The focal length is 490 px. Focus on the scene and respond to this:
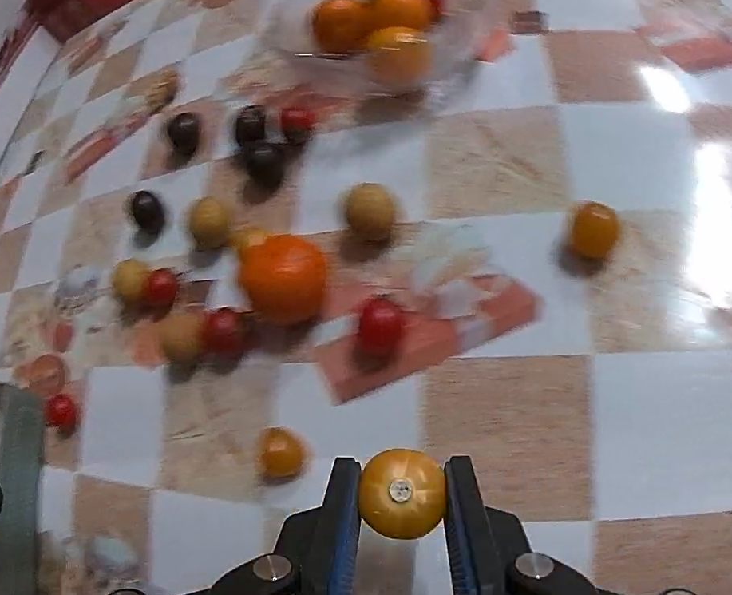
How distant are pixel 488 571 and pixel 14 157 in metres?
0.563

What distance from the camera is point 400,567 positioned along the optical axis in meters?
0.165

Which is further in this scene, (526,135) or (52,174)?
(52,174)

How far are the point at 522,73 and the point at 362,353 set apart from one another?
0.554 feet

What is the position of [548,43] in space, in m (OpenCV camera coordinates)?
(0.099, -0.146, 0.238)

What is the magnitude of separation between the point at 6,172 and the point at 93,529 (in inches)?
15.71

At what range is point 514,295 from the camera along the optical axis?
0.192m

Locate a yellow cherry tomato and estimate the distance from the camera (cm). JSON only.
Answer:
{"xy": [401, 494], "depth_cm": 10.0}

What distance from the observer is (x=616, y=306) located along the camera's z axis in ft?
0.577

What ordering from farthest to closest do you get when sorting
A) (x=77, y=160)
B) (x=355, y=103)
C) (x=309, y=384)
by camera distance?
(x=77, y=160) > (x=355, y=103) > (x=309, y=384)

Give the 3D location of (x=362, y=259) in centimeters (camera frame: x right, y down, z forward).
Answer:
(-0.2, -1.7, 22.1)

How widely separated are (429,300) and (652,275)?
0.094 meters

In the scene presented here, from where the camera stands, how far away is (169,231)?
0.896 ft

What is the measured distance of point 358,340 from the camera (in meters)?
0.193

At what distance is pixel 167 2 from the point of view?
402 mm

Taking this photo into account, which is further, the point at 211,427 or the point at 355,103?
the point at 355,103

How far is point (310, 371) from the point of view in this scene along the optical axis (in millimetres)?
209

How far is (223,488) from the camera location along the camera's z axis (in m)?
0.201
